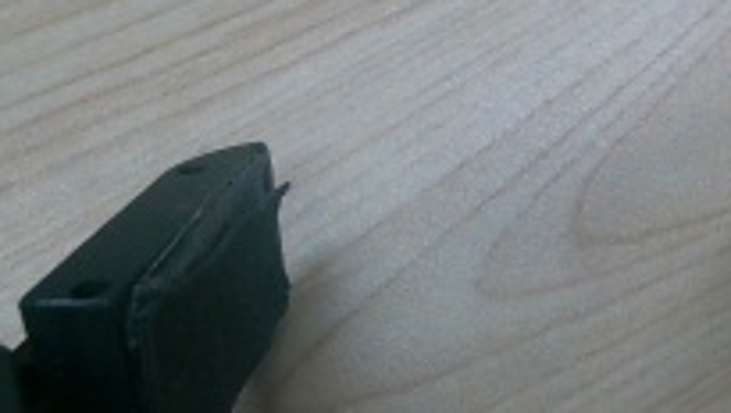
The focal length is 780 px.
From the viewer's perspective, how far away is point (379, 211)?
111 millimetres

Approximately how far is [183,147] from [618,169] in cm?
6.4

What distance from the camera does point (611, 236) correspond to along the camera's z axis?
0.104m

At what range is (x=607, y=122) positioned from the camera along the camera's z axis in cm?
11.1

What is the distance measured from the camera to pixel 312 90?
0.122 meters

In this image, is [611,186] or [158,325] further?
[611,186]

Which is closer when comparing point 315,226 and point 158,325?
point 158,325

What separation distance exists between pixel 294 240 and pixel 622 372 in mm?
49

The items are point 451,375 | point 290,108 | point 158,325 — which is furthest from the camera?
point 290,108

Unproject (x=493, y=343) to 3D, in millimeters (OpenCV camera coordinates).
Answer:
(17, 18, 101)

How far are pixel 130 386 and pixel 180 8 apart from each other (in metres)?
0.080

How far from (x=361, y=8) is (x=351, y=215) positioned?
0.036 metres

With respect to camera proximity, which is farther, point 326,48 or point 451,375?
point 326,48

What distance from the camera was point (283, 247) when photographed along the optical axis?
0.370 feet

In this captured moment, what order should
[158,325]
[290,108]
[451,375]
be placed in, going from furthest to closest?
[290,108] → [451,375] → [158,325]

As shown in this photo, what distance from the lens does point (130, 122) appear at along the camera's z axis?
0.125 meters

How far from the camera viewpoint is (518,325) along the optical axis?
0.101 m

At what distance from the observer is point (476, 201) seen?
109mm

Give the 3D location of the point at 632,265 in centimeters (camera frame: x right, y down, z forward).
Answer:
(3.7, 0.8, 10.2)

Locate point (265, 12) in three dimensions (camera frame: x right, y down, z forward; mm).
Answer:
(-15, -31, 130)

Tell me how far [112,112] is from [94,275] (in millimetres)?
60

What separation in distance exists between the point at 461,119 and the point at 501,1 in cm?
2.3

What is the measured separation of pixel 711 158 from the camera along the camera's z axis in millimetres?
105
